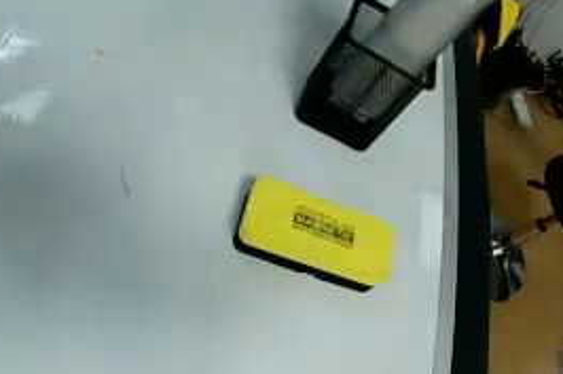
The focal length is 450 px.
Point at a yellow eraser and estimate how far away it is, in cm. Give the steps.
Position in the image: (291, 227)
Endpoints: (244, 211), (391, 260)
Size in the image = sqrt((391 - 244)^2 + (260 - 211)^2) = 155 px
True size: about 10.9 cm
Depth = focal length * true size / size in the image = 450 * 10.9 / 155 = 31.6 cm
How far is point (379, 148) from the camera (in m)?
0.401
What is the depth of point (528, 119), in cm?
200.6
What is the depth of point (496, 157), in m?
1.821
